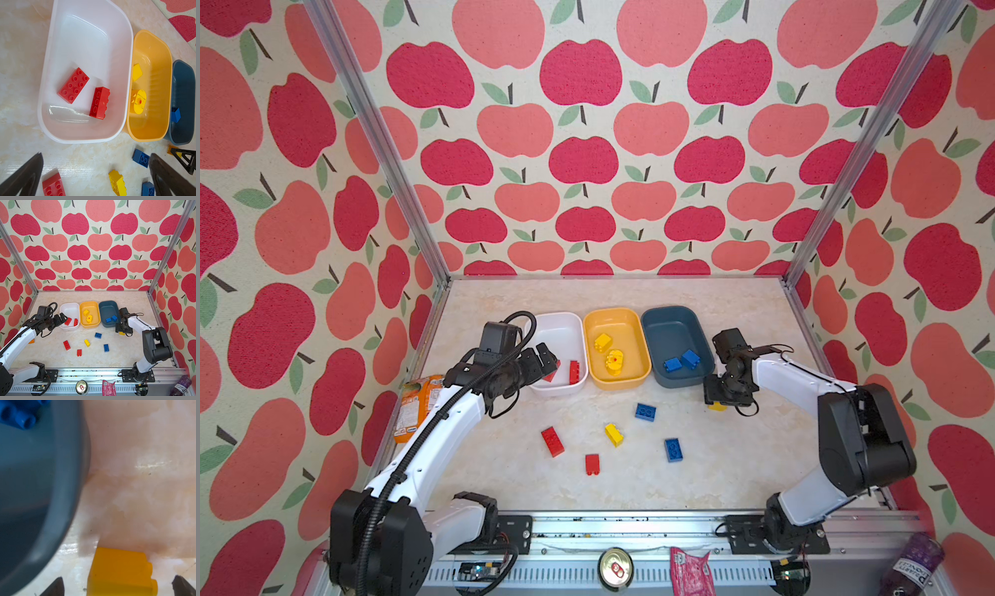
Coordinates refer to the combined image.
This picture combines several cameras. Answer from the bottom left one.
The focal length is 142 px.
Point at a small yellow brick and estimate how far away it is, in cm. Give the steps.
Location: (118, 586)
Edge pixels: (87, 583), (157, 592)
Size in the image = sqrt((157 - 87)^2 + (592 - 583)^2) = 71 px
Actual size ≈ 4.3 cm
Depth = focal length * actual size / size in the image = 142 * 4.3 / 71 = 8.6 cm
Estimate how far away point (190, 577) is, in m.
0.12
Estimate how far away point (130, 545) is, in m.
0.11
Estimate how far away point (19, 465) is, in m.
0.09
